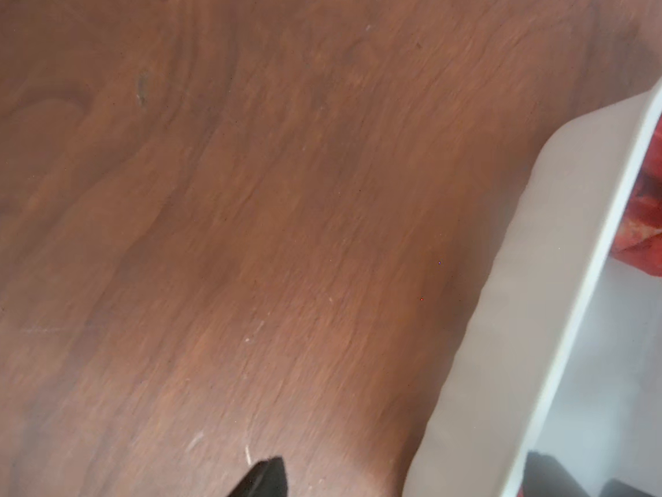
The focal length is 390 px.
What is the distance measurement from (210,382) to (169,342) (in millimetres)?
19

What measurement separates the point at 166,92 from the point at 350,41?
67 millimetres

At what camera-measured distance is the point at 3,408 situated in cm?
13.8

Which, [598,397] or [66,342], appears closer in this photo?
[66,342]

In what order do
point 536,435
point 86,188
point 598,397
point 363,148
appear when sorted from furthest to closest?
point 598,397
point 363,148
point 86,188
point 536,435

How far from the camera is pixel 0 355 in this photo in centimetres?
13.6

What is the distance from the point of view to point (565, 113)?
18.2cm

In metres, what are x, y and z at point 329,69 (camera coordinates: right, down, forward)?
(0.001, -0.064, 0.150)

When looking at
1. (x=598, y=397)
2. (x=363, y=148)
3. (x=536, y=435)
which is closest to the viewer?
(x=536, y=435)

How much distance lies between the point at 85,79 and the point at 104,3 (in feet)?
0.074

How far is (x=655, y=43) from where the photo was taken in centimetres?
19.6

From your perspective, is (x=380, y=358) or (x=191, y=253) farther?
(x=380, y=358)

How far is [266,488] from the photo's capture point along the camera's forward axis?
83 mm

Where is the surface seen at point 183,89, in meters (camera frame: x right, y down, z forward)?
(-0.046, -0.049, 0.140)

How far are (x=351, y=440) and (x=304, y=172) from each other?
0.106 m

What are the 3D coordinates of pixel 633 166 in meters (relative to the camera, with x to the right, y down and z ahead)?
(0.104, -0.027, 0.115)

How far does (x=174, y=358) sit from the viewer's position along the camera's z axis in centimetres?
14.7

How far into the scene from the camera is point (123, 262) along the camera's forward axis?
0.140 m

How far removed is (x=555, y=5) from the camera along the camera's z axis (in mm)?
175

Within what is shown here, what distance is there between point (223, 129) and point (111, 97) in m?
0.032

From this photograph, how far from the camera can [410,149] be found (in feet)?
0.529

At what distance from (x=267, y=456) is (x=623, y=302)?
20.6 cm

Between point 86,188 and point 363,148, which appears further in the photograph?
point 363,148
